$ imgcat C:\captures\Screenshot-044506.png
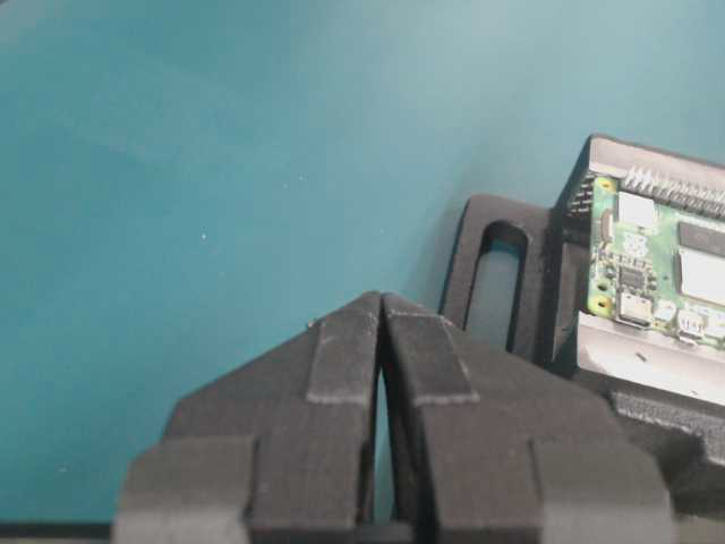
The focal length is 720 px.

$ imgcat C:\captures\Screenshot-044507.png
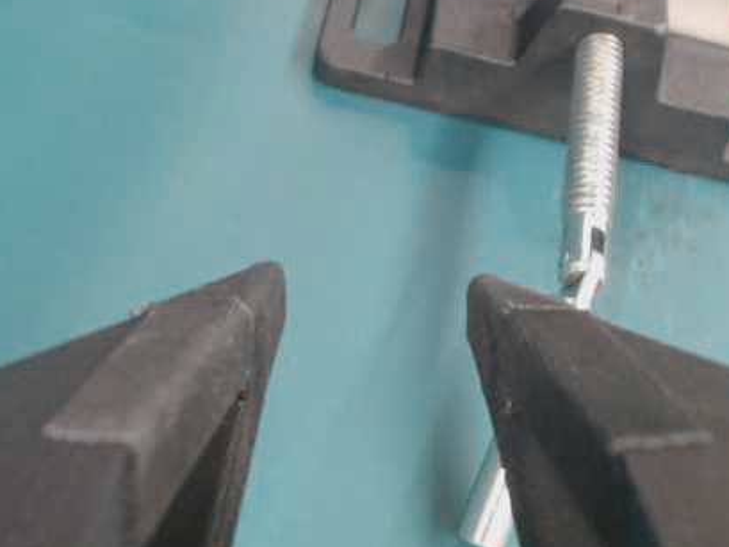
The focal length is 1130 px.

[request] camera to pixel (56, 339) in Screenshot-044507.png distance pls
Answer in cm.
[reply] 29.6
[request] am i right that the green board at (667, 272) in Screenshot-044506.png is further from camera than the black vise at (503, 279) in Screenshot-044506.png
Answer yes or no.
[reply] No.
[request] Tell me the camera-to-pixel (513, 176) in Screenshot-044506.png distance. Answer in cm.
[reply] 31.2
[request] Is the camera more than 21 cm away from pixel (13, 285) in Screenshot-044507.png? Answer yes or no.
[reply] Yes.
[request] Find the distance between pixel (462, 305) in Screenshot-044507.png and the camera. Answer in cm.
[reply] 32.4
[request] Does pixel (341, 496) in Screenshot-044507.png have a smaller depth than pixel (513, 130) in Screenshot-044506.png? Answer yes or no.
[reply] Yes.
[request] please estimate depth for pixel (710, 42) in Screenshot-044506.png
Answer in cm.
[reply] 39.4
